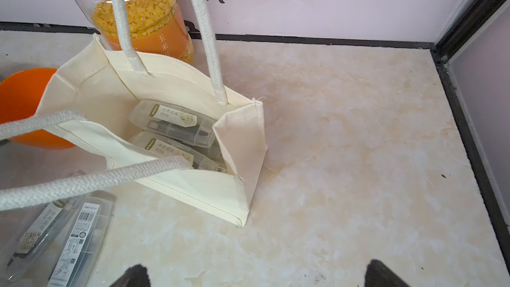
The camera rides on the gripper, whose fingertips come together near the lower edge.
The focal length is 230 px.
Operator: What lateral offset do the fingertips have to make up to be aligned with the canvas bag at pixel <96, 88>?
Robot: Roughly 21.1 centimeters to the left for the canvas bag at pixel <96, 88>.
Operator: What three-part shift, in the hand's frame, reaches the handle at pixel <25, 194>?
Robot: Looks like 14.2 centimeters to the left, 0.4 centimeters up and 4.7 centimeters forward.
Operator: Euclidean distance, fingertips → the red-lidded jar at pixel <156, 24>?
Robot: Looks like 35.7 centimeters.
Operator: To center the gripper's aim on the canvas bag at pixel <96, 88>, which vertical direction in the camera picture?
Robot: Looks like up.
